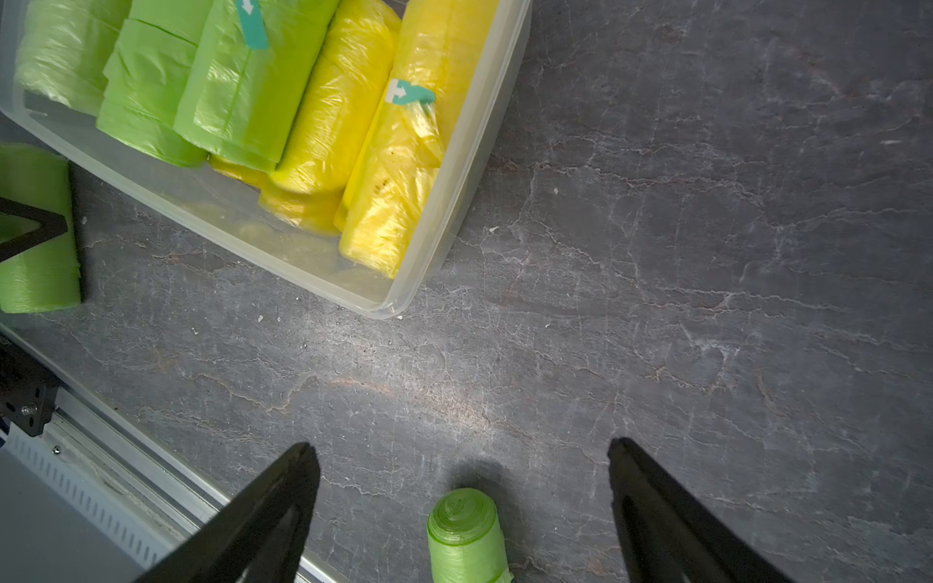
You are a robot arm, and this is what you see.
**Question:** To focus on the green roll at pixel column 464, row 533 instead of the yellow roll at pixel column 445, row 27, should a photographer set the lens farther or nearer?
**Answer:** Farther.

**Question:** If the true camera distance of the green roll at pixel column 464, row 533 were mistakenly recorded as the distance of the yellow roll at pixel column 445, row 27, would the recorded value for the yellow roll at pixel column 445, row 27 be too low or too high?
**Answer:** Too high.

